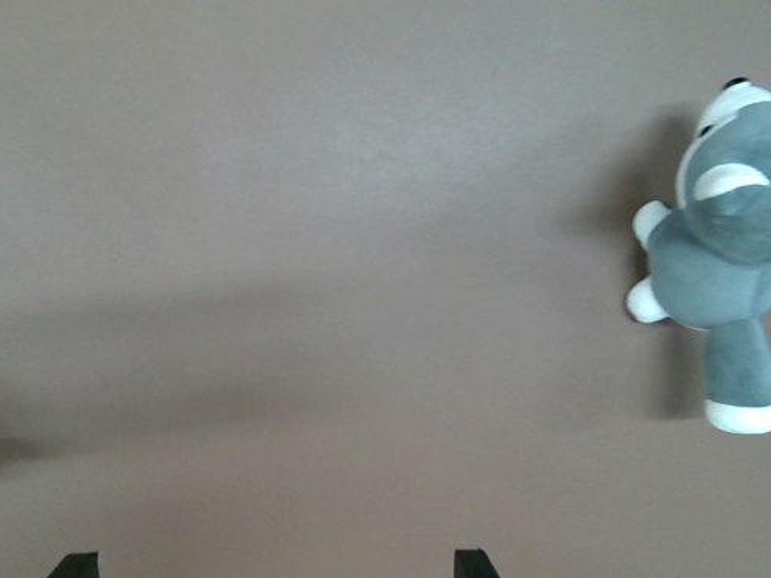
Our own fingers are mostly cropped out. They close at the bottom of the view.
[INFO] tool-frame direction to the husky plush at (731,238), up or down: up
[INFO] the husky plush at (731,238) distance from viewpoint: 434 millimetres
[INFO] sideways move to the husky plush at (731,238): 315 millimetres to the right
